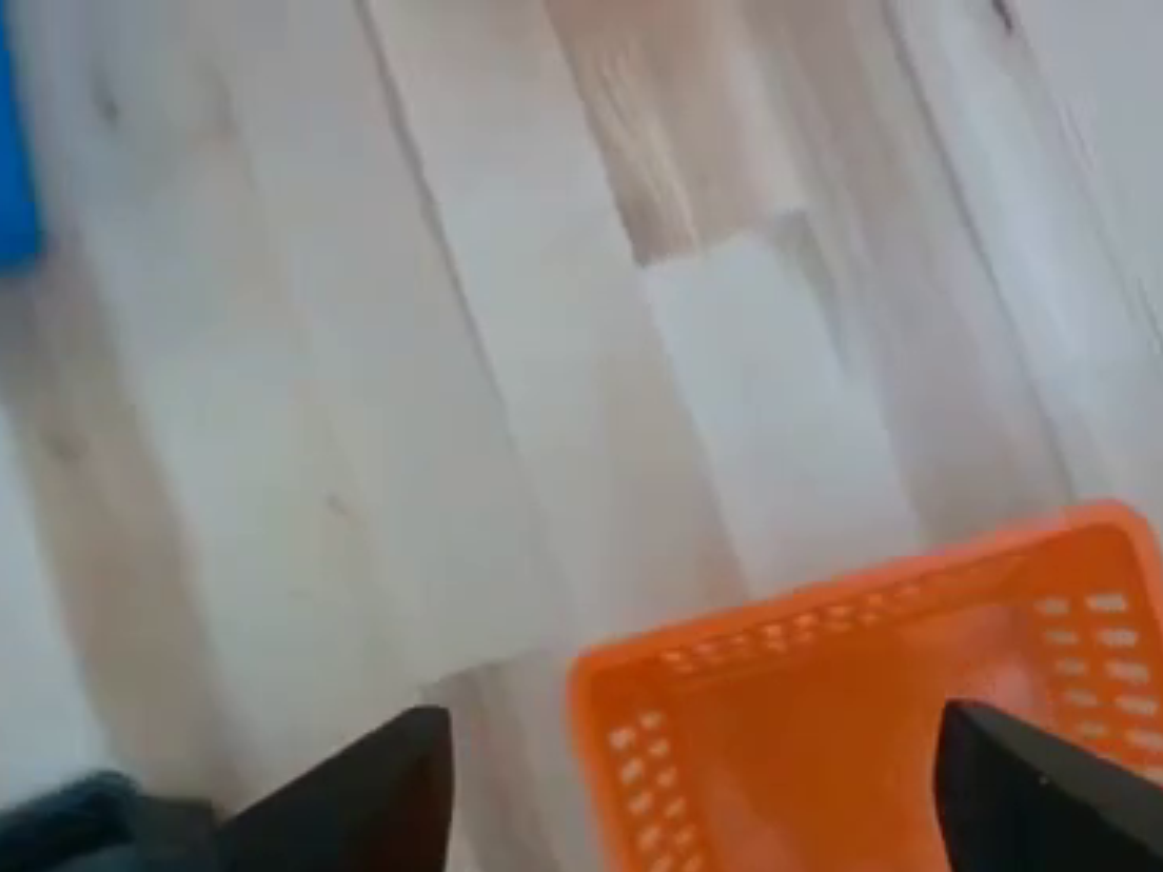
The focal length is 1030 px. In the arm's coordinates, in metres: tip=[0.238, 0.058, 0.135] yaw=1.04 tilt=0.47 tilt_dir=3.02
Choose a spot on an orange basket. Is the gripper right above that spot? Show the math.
Orange basket: at (756, 715)
Where the gripper would land: (762, 698)
Error right in the picture ≈ -0.001 m
Error up in the picture ≈ -0.004 m
Picture right, in the arm's axes = (cos(yaw), sin(yaw)) = (cos(1.04), sin(1.04)) = (0.506, 0.862)
Picture up, in the arm's axes = (-sin(yaw), cos(yaw)) = (-0.862, 0.506)
Move = error right × picture right + error up × picture up = -0.001 × (0.506, 0.862) + (-0.004) × (-0.862, 0.506) = (0.003, -0.003) m
New position = tip + move = (0.238, 0.058) + (0.003, -0.003) = (0.241, 0.055) m
Distance to move = √(0.003² + (-0.003)²) = 0.004 m
Lined up (within 0.02 m)? 0.004 < 0.02, so yes
